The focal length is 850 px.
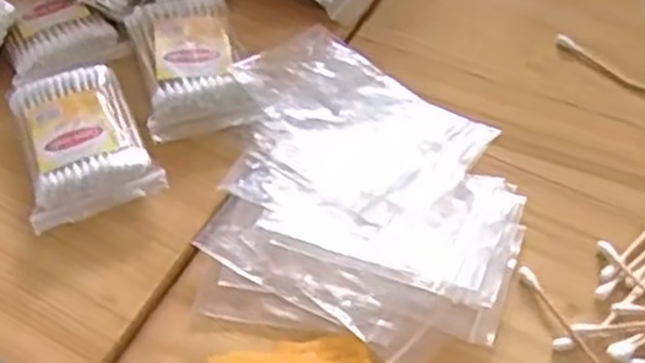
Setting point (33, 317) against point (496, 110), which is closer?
point (33, 317)

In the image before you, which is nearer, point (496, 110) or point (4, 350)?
point (4, 350)

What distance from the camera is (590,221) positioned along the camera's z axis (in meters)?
0.40

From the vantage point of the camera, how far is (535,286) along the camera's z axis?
38.4 cm

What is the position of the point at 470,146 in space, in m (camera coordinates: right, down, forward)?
(0.071, -0.017, 0.417)

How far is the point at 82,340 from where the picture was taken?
1.214 ft

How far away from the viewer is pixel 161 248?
1.290 ft

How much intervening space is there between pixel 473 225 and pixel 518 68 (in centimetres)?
10.9

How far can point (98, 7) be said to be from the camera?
47.0 cm

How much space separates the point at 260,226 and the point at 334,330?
0.06 meters

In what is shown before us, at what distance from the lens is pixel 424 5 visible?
19.16 inches

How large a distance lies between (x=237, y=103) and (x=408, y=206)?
104mm

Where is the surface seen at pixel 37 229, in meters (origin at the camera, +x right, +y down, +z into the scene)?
(-0.133, 0.023, 0.389)

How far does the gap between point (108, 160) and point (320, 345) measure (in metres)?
0.14

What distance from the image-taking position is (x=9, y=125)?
16.97 inches

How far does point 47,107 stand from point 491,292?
0.23 meters

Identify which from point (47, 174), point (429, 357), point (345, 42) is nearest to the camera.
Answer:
point (429, 357)

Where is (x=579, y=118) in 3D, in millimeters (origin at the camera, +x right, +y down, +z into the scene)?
(130, -32, 438)

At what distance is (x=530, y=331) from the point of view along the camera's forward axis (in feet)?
1.22

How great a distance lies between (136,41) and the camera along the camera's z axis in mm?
453

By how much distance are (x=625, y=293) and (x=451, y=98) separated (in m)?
0.13

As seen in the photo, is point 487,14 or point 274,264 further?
point 487,14

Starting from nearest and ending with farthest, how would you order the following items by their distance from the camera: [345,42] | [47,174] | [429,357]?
1. [429,357]
2. [47,174]
3. [345,42]
